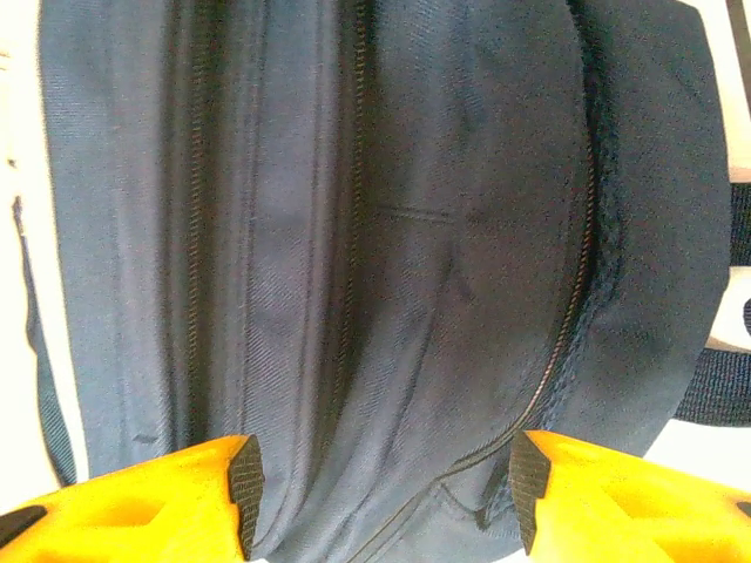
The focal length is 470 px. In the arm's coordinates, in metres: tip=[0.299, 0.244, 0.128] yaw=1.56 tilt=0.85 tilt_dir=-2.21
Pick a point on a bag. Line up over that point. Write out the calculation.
Bag: pixel (379, 237)
Going straight down, the gripper lands at: (485, 415)
Gap right in the image ≈ -0.018 m
Gap up in the image ≈ 0.047 m
Image right, in the arm's axes = (cos(yaw), sin(yaw)) = (cos(1.56), sin(1.56)) = (0.011, 1.000)
Image up, in the arm's axes = (-sin(yaw), cos(yaw)) = (-1.000, 0.011)
Move = gap right * image right + gap up * image up = -0.018 * (0.011, 1.000) + 0.047 * (-1.000, 0.011) = (-0.047, -0.017) m
New position = tip + move = (0.299, 0.244) + (-0.047, -0.017) = (0.252, 0.227) m
Distance to move = sqrt((-0.047)^2 + (-0.017)^2) = 0.050 m
Already lined up (within 0.02 m)? 0.050 >= 0.02, so no
